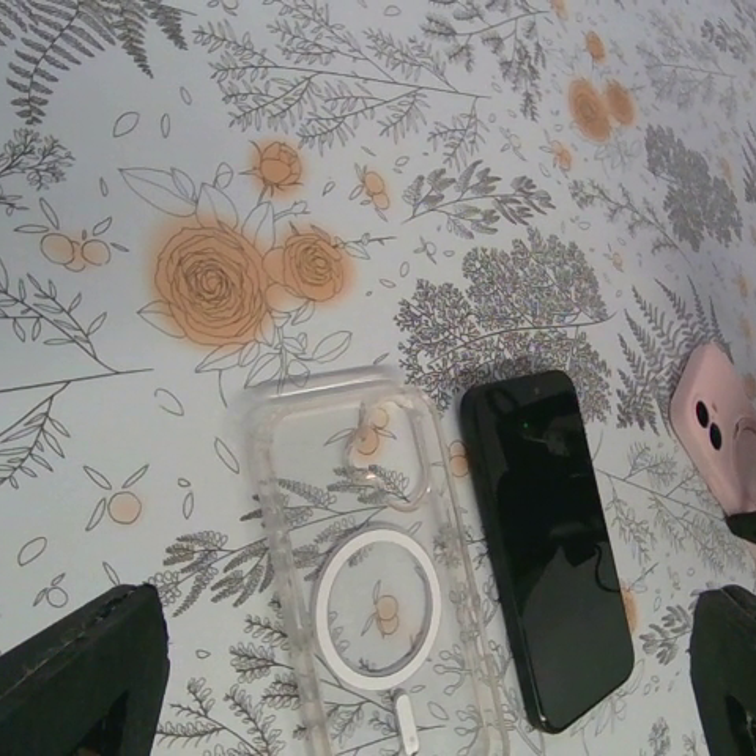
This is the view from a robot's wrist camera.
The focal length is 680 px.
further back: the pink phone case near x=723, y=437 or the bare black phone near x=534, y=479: pink phone case
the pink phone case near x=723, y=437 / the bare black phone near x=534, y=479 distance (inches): 7.5
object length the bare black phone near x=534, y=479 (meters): 0.146
